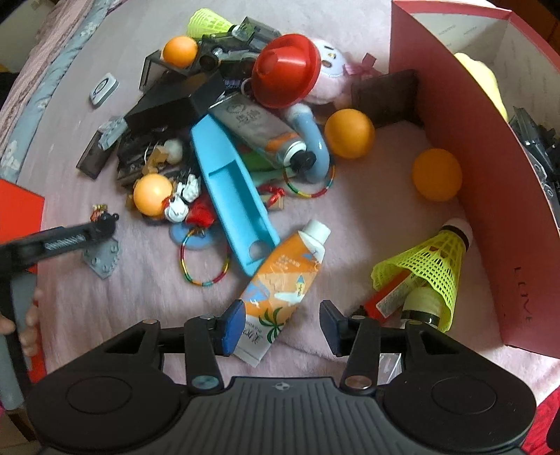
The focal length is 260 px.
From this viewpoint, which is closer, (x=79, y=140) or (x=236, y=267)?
(x=236, y=267)

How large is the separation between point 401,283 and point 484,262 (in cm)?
7.9

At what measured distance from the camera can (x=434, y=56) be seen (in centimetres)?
12.1

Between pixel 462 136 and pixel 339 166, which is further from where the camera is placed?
pixel 339 166

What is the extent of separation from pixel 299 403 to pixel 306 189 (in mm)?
172

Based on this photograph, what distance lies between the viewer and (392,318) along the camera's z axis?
0.539 feet

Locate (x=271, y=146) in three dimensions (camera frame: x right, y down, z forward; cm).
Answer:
(-0.8, -7.0, 17.8)

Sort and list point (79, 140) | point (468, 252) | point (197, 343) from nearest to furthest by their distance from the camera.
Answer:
point (197, 343)
point (468, 252)
point (79, 140)

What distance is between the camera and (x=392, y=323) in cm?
16.4

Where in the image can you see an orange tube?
[284,277]

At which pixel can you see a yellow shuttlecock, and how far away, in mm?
(427, 266), 127 mm

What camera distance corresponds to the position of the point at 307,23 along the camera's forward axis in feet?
0.842

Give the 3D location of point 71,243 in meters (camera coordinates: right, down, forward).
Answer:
(-0.177, 0.000, 0.165)

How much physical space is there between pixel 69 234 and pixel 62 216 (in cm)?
20.1

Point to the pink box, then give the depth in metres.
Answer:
(473, 168), 0.140 metres

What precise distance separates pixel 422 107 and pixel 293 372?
23.9cm

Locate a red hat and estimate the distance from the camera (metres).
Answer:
[287, 75], 0.168 metres

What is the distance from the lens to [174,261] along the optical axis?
217 millimetres

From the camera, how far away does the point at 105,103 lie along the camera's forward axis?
0.325 metres

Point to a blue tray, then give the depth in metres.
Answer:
(231, 196), 0.200 metres

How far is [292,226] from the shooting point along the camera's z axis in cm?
20.0

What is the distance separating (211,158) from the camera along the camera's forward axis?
199mm
